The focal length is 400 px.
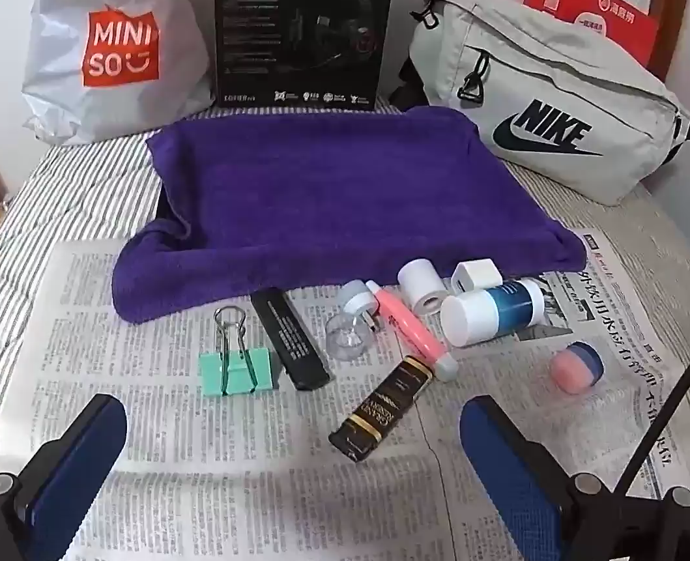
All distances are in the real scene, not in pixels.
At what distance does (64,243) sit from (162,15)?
24.1cm

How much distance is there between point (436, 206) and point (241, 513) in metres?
0.307

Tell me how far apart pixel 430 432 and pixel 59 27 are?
0.511 m

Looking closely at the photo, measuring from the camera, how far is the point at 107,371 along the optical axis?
0.720ft

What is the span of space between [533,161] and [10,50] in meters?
0.787

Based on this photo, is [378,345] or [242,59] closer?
[378,345]

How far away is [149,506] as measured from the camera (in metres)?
0.166

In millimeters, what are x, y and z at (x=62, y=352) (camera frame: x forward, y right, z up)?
(219, -190, -50)

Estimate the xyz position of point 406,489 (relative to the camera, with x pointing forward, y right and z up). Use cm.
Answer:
(19.7, 3.6, -11.4)

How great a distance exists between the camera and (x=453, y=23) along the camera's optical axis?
396 millimetres

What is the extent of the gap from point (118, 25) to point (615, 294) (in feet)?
1.837

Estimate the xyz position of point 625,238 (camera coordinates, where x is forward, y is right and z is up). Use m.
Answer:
(0.410, 0.354, 0.053)

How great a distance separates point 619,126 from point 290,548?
53.4 cm

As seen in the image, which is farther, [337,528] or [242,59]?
[242,59]

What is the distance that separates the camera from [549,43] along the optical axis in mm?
385

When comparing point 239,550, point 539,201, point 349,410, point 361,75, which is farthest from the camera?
point 361,75

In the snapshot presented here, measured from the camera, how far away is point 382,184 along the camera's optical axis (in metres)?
0.384

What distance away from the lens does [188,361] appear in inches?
9.35

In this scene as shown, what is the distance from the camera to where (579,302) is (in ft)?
1.052

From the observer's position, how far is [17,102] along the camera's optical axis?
451mm

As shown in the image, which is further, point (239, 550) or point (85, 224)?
point (85, 224)

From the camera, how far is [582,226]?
406 mm

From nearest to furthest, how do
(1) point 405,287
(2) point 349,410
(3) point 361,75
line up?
(2) point 349,410
(1) point 405,287
(3) point 361,75
